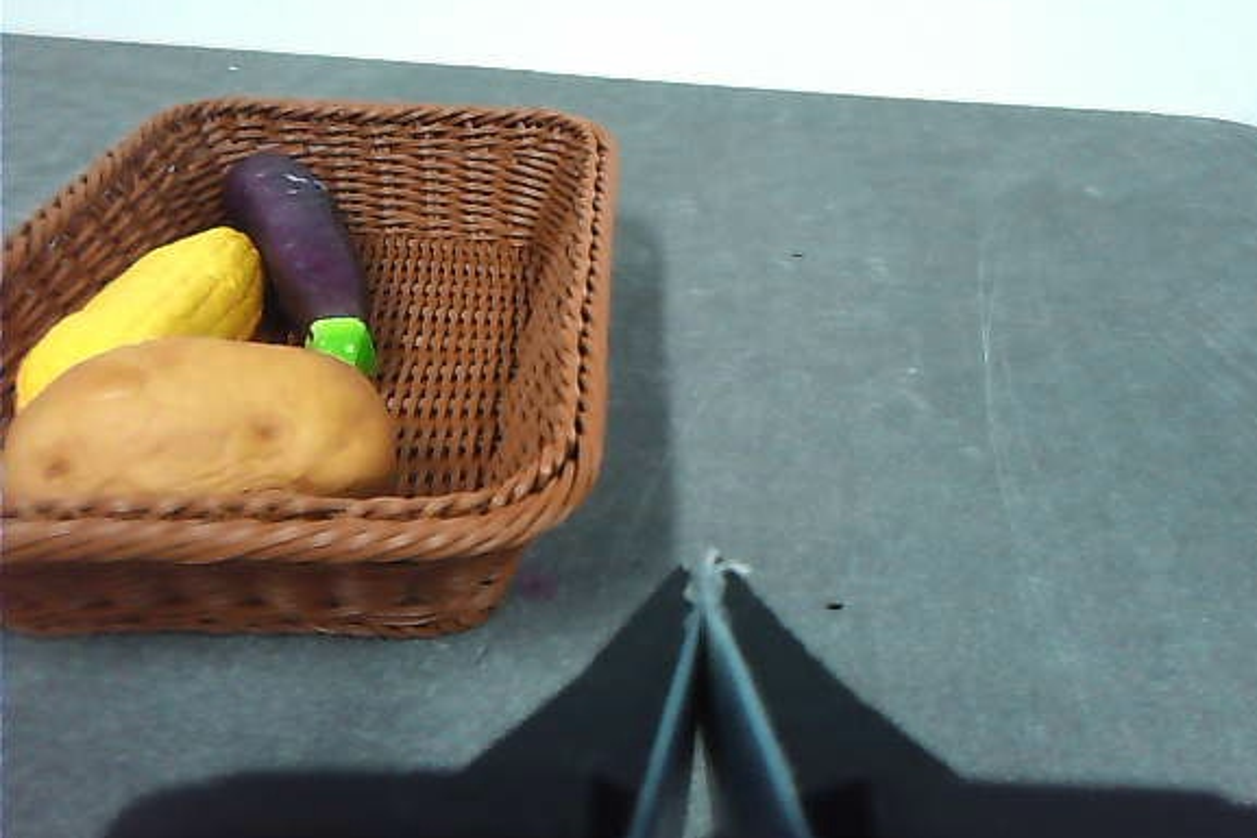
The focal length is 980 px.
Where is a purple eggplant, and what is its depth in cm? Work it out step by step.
Location: (277, 203)
Opposite edges: (272, 286), (350, 243)
Span in the image = sqrt((350 - 272)^2 + (286 - 243)^2) = 89 px
Real span: about 3.1 cm
Depth = focal length * real span / span in the image = 980 * 3.1 / 89 = 34.1 cm
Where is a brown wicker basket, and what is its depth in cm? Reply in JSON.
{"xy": [476, 210], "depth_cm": 44.9}
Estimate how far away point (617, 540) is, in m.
0.31
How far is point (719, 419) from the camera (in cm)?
37.3
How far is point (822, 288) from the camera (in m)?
0.47
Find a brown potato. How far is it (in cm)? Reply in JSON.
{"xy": [166, 416], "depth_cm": 23.6}
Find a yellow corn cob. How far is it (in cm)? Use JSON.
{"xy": [197, 286], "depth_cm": 32.2}
